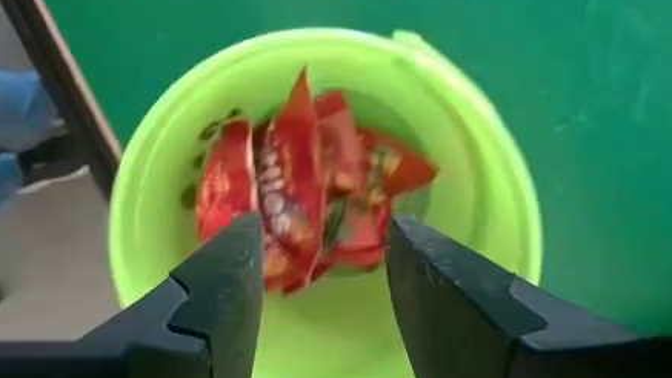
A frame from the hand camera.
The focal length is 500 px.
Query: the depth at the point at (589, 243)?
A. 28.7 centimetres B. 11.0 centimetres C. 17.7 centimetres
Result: A
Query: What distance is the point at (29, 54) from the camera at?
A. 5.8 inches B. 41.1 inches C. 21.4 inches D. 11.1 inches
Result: D
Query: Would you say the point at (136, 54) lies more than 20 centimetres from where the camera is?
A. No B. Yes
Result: B
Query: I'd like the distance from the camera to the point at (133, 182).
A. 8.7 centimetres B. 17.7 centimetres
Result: B
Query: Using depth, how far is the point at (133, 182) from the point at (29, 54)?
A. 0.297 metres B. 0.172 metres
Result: B
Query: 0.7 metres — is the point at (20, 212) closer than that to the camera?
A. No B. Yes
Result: A
